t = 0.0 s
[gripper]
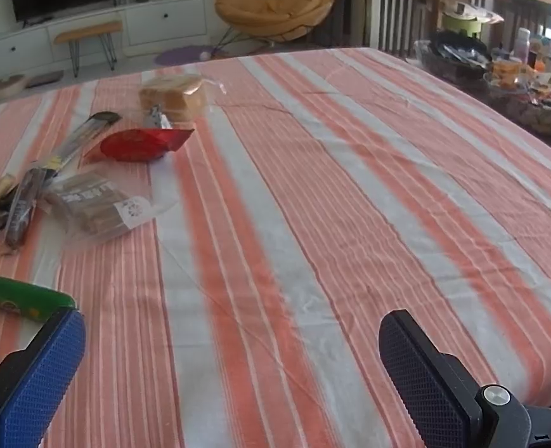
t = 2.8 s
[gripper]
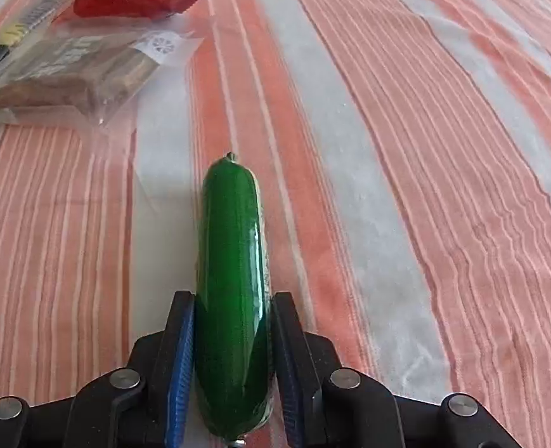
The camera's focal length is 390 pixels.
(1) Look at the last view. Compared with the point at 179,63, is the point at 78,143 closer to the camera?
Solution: Yep.
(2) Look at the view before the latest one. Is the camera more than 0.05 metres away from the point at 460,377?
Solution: Yep.
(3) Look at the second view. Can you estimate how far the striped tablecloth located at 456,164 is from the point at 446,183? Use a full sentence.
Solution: A string stretched from the point at 446,183 to the striped tablecloth located at 456,164 would measure 0.014 metres.
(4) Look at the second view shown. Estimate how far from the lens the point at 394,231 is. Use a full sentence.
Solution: The distance from the camera to the point at 394,231 is 0.149 metres.
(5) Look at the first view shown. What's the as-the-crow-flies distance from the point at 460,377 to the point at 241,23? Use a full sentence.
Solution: The distance separating the point at 460,377 and the point at 241,23 is roughly 2.137 metres.
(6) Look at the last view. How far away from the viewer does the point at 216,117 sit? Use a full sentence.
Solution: The camera is separated from the point at 216,117 by 0.180 metres.
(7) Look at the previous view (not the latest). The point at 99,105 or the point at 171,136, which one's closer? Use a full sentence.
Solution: From the camera's viewpoint, the closer of the point at 171,136 and the point at 99,105 is the point at 171,136.
